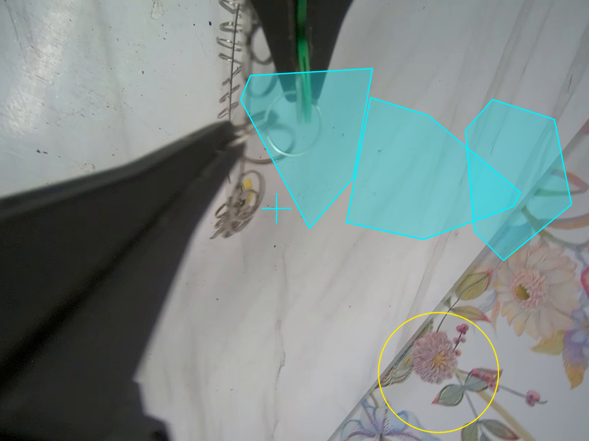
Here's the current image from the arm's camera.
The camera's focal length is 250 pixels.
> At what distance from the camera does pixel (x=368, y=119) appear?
281mm
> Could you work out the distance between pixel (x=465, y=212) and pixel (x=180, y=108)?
402mm
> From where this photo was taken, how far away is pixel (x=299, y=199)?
295mm
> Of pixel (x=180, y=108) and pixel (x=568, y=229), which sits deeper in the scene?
pixel (x=568, y=229)
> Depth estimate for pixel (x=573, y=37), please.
309mm
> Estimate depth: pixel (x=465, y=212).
373mm
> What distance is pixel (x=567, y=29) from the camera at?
302mm
